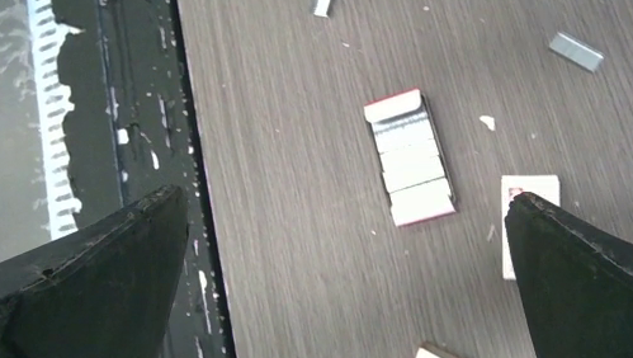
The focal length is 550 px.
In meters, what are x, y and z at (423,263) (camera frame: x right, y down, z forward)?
(0.064, 0.050, 0.329)

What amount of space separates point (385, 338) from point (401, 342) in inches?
0.40

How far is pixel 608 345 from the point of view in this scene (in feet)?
0.297

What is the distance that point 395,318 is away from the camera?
0.333m

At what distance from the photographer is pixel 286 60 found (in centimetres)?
36.9

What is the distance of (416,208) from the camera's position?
31.8 centimetres

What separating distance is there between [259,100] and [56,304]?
0.963 feet

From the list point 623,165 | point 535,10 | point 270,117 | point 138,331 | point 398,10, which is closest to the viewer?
point 138,331

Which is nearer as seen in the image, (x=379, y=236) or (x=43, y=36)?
(x=379, y=236)

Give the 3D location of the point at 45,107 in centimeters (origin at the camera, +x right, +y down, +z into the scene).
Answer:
(-20.8, -5.6, 43.4)

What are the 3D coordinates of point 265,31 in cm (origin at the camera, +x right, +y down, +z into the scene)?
(-3.4, -10.2, 37.6)

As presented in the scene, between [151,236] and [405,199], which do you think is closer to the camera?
[151,236]

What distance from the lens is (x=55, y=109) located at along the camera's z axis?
0.431 meters

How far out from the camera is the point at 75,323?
3.75 inches

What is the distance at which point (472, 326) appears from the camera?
0.317m

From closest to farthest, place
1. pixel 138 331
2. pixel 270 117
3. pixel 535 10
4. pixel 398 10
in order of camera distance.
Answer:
pixel 138 331 → pixel 535 10 → pixel 398 10 → pixel 270 117

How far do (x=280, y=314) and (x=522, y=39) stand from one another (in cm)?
22.6

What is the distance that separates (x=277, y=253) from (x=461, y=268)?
11.7cm

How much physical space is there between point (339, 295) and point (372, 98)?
125 millimetres

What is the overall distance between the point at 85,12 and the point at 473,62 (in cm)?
29.8

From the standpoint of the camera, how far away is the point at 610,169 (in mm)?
295

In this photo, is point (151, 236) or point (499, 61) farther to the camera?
point (499, 61)

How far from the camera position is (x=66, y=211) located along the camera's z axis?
41.9 cm
